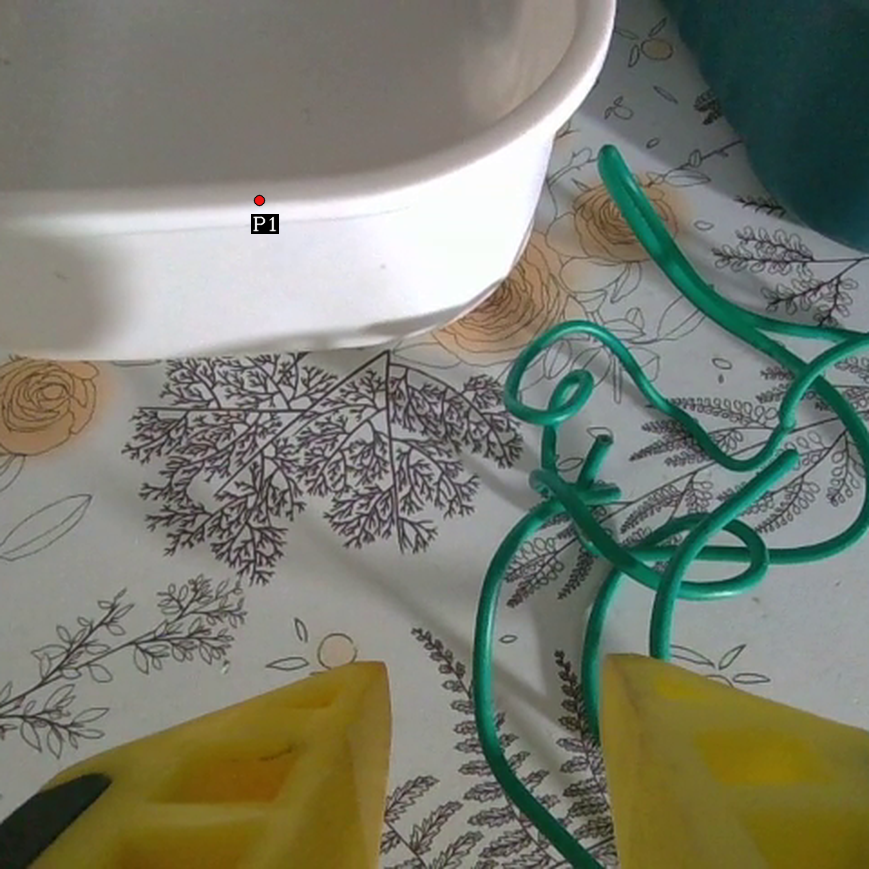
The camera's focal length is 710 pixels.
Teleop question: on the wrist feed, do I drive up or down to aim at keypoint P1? up
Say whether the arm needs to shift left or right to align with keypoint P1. left
